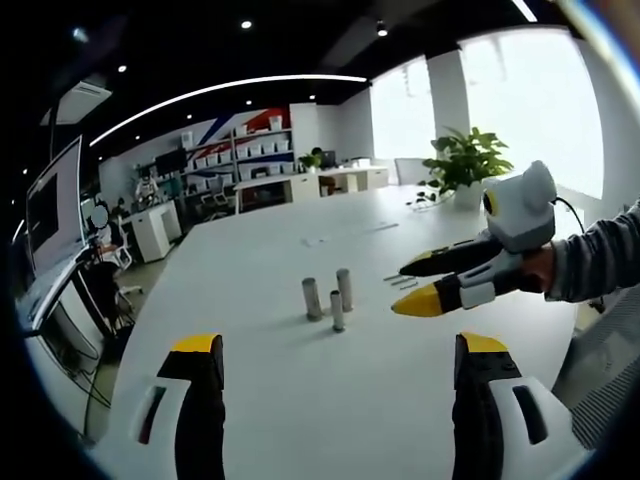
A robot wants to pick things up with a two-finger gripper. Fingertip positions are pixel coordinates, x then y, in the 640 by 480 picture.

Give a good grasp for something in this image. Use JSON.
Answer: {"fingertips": [[324, 312], [350, 310]]}

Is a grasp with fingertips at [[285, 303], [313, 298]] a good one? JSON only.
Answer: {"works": false, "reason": "finger_hits_object"}

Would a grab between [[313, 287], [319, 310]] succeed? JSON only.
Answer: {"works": true}

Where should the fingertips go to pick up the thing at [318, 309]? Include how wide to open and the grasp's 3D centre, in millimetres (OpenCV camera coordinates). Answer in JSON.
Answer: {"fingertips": [[297, 301], [325, 296]], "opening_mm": 40, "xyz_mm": [-31, 77, 292]}

